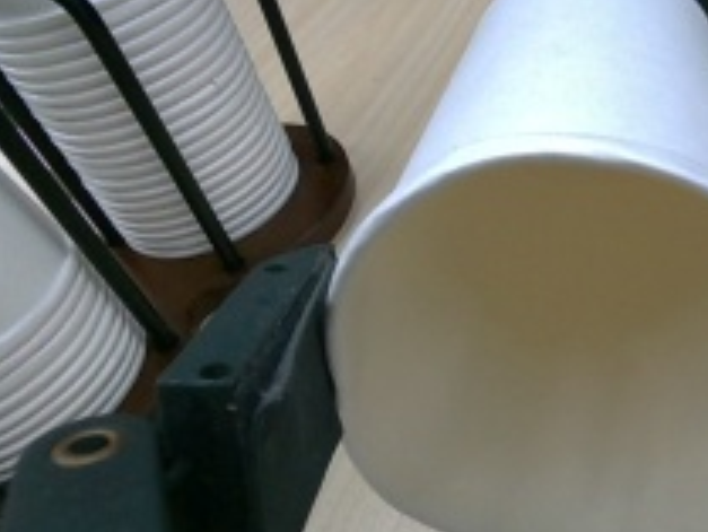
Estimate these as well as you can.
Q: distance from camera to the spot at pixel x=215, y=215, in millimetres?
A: 268 mm
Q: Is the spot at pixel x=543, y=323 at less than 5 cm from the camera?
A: no
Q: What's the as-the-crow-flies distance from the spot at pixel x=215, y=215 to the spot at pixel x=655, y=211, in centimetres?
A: 21.5 cm
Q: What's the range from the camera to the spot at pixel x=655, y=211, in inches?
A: 2.7 in
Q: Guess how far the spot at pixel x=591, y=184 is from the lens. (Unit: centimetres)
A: 6.9 cm
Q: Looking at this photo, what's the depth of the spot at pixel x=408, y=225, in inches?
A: 3.0 in
